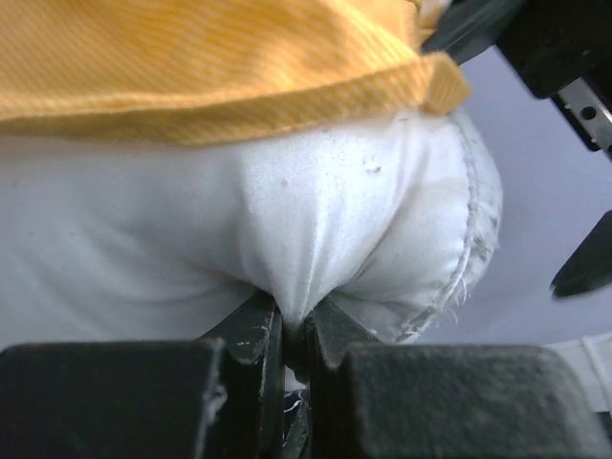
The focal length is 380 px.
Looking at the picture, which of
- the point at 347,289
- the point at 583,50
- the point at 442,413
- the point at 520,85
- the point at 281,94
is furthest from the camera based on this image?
the point at 520,85

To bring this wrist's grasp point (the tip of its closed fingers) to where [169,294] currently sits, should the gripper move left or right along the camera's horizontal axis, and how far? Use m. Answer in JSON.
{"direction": "left", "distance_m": 0.037}

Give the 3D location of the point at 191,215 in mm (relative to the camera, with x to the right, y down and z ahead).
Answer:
(-29, -4, 100)

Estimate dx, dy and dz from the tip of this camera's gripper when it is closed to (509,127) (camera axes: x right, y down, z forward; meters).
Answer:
(0.305, -0.169, 0.386)

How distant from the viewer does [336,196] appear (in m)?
0.094

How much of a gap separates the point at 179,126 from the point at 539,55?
0.161 meters

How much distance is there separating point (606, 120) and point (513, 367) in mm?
187

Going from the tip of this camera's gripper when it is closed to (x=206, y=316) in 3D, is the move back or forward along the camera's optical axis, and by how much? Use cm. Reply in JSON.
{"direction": "back", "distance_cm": 3.4}

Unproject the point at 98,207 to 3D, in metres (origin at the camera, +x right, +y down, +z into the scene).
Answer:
(-0.059, -0.007, 0.109)

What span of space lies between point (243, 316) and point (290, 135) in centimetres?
4.8

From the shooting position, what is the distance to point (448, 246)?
0.111m

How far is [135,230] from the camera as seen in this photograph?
0.108 metres

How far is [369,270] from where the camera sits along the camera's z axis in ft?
0.356

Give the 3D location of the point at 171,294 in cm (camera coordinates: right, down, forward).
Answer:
(-3.8, 1.9, 11.3)

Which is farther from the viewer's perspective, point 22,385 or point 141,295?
point 141,295

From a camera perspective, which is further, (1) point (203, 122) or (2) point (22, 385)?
(1) point (203, 122)

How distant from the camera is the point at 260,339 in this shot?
8.0 centimetres

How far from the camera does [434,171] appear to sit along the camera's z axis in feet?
0.361

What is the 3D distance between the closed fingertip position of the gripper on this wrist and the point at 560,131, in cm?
52.4

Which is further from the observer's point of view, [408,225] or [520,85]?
[520,85]

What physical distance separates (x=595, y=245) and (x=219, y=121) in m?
0.142

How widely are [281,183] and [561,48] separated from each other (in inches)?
5.87

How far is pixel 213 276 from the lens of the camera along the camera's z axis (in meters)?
0.110

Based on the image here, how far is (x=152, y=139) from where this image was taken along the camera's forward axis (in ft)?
0.336

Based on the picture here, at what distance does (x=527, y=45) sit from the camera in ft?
0.542

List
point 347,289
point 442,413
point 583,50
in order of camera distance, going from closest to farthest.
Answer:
1. point 442,413
2. point 347,289
3. point 583,50

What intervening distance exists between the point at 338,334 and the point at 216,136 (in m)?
0.058
